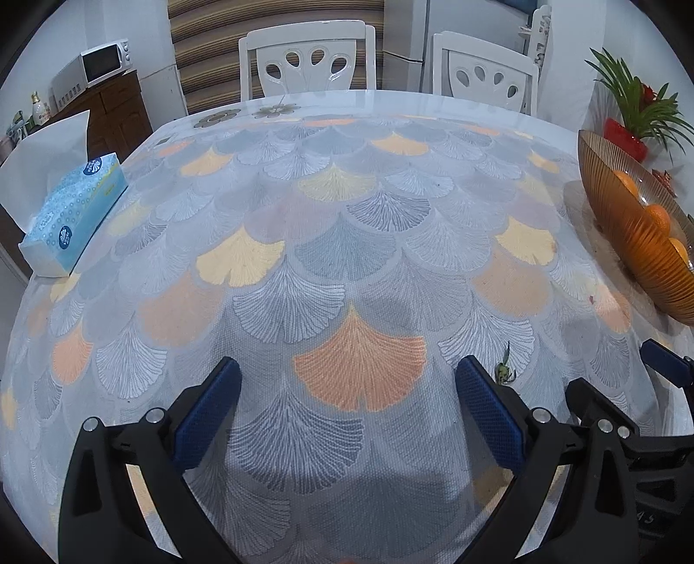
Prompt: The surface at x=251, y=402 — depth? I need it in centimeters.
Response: The camera is 10.2 centimeters from the surface at x=251, y=402.

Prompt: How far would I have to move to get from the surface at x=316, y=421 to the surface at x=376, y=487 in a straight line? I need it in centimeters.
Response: About 3.7 centimeters, straight-line.

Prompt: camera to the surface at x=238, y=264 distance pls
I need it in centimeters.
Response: It's about 14.6 centimeters away.

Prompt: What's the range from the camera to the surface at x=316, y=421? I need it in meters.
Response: I'd estimate 0.099 meters.

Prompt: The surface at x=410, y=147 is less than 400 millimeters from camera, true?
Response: yep

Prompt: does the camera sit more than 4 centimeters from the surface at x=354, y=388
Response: yep

